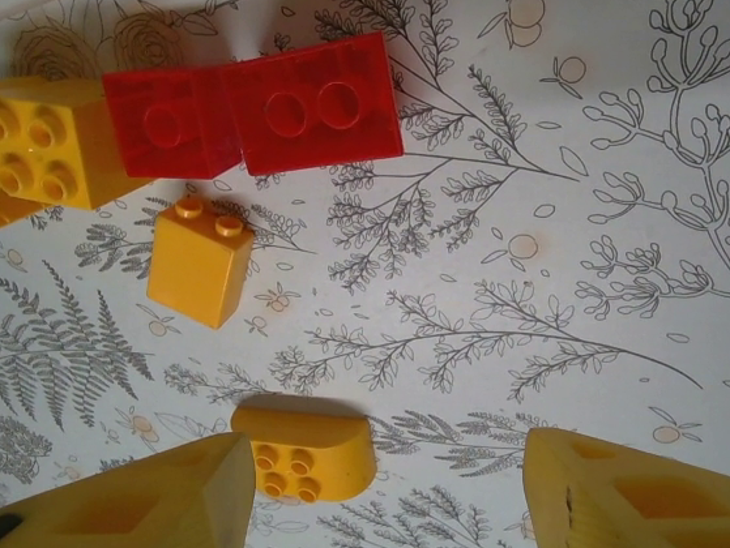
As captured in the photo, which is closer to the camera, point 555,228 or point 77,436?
point 555,228

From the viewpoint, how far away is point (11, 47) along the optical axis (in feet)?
0.600

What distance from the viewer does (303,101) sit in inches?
5.46

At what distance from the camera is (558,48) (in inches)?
5.28

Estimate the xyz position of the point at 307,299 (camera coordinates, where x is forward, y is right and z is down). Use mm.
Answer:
(198, -22, 10)

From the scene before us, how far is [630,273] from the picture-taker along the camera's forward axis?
6.19 inches

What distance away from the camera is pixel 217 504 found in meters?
0.077

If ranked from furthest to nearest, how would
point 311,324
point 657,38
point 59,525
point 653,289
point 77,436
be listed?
point 77,436, point 311,324, point 653,289, point 657,38, point 59,525

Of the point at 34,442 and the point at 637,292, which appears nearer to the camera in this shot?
the point at 637,292

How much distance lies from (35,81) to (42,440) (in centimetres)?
21.5

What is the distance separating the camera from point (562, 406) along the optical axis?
18.8cm

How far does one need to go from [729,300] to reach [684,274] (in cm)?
1.6

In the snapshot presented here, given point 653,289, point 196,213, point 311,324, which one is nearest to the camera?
point 653,289

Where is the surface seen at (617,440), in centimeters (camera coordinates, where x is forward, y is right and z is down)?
(18.7, 9.4, 6.2)

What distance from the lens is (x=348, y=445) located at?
0.209 metres

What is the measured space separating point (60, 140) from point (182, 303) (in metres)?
0.072

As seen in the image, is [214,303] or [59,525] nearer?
[59,525]

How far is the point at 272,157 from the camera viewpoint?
0.487ft

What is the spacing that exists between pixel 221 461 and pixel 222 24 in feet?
0.439

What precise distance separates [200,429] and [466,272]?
0.160 meters

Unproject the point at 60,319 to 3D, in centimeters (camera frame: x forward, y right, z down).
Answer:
(24.4, -14.4, 2.1)

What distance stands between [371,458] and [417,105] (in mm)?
150

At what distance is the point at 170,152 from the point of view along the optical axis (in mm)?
158
